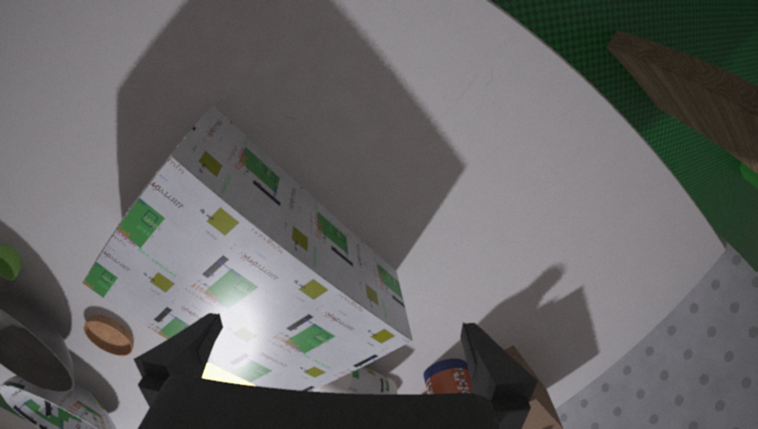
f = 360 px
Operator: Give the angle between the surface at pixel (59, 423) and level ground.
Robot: Approximately 53 degrees
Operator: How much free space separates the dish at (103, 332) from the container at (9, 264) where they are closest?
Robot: Approximately 98 mm
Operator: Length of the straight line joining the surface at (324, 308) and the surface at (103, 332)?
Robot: Approximately 314 mm
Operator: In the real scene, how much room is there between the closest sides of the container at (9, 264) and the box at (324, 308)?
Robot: Approximately 173 mm
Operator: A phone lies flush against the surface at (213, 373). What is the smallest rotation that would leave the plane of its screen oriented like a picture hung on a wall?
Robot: Approximately 90 degrees
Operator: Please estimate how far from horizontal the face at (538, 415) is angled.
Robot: Approximately 0 degrees
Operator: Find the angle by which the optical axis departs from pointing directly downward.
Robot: Approximately 36 degrees
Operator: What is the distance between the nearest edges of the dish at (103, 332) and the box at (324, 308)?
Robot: Approximately 141 mm
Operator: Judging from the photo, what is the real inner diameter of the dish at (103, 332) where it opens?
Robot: Approximately 63 mm
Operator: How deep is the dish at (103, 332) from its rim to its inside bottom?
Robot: Approximately 8 mm
